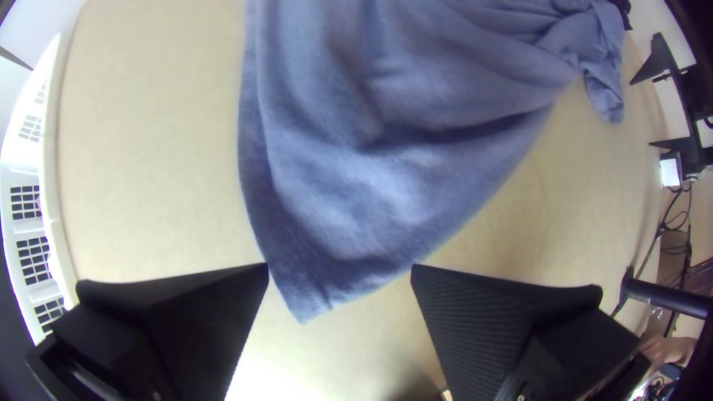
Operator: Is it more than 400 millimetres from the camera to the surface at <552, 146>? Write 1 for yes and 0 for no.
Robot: 0
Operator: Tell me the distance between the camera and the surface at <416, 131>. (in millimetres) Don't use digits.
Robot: One hundred forty-eight millimetres
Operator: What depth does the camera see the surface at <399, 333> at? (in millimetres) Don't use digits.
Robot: One hundred fifty-four millimetres
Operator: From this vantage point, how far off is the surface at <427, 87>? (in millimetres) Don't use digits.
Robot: One hundred forty-five millimetres
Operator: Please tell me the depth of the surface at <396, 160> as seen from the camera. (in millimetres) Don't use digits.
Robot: One hundred thirty-nine millimetres
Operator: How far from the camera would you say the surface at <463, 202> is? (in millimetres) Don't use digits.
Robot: One hundred fifty-three millimetres
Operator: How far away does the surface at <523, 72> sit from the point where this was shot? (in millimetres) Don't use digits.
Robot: One hundred fifty-three millimetres
